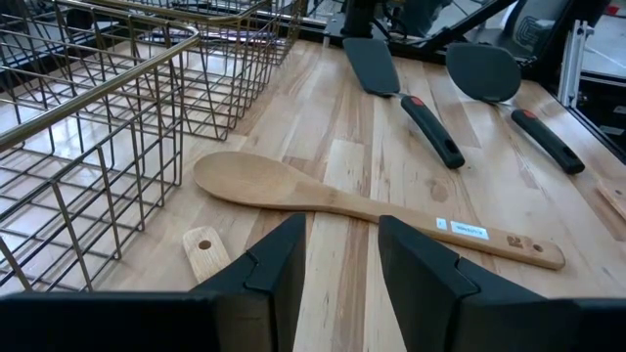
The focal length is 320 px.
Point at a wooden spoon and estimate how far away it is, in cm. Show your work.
Location: (242, 177)
Opposite edges: (194, 168), (554, 243)
Size in the image = sqrt((554 - 194)**2 + (243 - 168)**2) = 368 px
Real size ~ 32.1 cm
Depth = focal length * real size / size in the image = 320 * 32.1 / 368 = 27.9 cm
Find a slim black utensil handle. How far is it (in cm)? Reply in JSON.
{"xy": [522, 116], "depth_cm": 43.6}
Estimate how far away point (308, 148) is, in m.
0.350
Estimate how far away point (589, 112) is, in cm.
64.6
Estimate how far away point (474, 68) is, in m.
0.524
